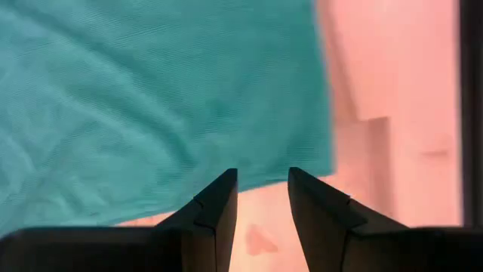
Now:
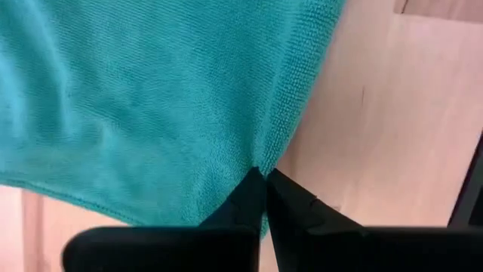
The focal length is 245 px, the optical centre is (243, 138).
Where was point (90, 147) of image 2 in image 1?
[217, 144]
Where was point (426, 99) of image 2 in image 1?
[415, 37]
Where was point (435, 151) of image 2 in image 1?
[432, 65]
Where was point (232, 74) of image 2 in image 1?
[294, 65]
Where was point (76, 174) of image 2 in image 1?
[213, 166]
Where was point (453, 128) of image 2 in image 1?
[438, 48]
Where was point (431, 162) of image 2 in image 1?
[432, 73]
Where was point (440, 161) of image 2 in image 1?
[437, 70]
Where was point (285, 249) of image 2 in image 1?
on the gripper
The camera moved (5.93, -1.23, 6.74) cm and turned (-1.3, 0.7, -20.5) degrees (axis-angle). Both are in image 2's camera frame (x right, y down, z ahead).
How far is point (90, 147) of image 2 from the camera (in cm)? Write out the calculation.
In image 1: (217, 144)
Lens distortion: small
Without the rotation = (217, 144) rotated by (1.3, -0.7, 20.5) degrees = (215, 129)
Parallax in x = 215 - 90 = 125 px
Pixels from centre = 215 - 243 = -28 px
Depth = (focal length * move right - pixels from centre * move ahead) / parallax = (245 * 5.93 - (-28) * 6.74) / 125 = (1452.85 - (-188.72)) / 125 = 1641.57 / 125 = 13.1 cm
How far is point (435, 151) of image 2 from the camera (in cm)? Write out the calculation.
In image 1: (432, 65)
Lens distortion: small
Without the rotation = (432, 65) rotated by (1.3, -0.7, 20.5) degrees = (442, 130)
Parallax in y = 130 - 151 = -21 px
Pixels from centre = 130 - 138 = -8 px
Depth = (focal length * move down - pixels from centre * move ahead) / parallax = (245 * (-1.23) - (-8) * 6.74) / (-21) = (-301.35 - (-53.92)) / (-21) = -247.43 / (-21) = 11.8 cm
